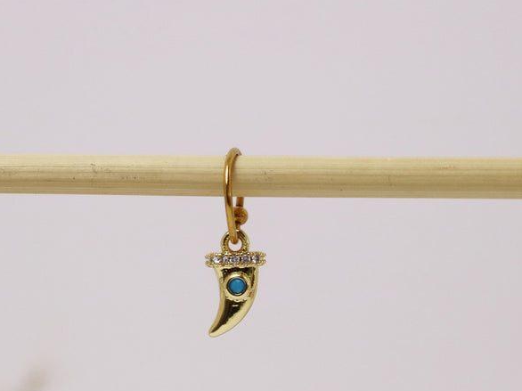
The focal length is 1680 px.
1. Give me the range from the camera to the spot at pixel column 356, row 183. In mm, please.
184
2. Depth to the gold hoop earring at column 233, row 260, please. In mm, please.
193
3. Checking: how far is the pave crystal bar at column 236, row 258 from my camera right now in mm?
193
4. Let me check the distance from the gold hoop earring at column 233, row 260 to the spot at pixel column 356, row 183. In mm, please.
19
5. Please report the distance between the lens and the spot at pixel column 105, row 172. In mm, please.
187
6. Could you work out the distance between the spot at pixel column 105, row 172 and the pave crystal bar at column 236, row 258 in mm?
18
